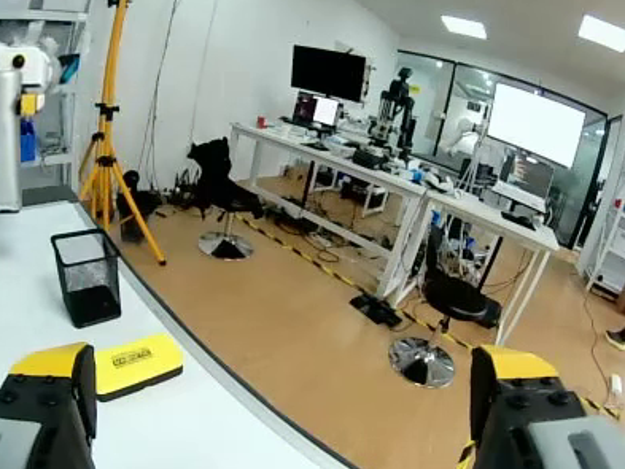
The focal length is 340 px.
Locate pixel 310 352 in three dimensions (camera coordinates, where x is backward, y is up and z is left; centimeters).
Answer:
(-152.8, -56.0, 0.1)

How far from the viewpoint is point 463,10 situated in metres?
3.079

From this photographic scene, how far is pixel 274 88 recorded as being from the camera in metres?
3.333

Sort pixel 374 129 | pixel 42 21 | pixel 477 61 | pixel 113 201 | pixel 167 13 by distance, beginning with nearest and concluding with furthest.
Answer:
pixel 42 21, pixel 113 201, pixel 167 13, pixel 374 129, pixel 477 61

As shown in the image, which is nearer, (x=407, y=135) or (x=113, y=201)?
(x=113, y=201)

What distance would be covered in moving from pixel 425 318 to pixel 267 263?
1073mm

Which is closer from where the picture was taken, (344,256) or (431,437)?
(431,437)

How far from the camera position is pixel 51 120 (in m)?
1.658

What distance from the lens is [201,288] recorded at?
175.5 centimetres

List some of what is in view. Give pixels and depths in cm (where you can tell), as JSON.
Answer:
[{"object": "black mesh holder", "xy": [88, 275]}, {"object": "inspection probe", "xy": [5, 145], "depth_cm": 27.2}, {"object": "yellow eraser", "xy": [121, 364], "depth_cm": 28.8}]

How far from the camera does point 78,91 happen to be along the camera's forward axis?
1391 millimetres

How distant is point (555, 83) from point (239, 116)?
184.98 inches

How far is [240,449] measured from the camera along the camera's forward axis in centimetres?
27.2

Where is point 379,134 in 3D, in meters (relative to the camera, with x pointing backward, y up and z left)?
(-3.317, 1.023, -0.704)

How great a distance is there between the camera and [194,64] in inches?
96.76

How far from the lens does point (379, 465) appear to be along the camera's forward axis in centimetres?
101.7

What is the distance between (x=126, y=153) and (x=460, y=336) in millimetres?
2727

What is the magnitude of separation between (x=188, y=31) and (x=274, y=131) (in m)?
1.182
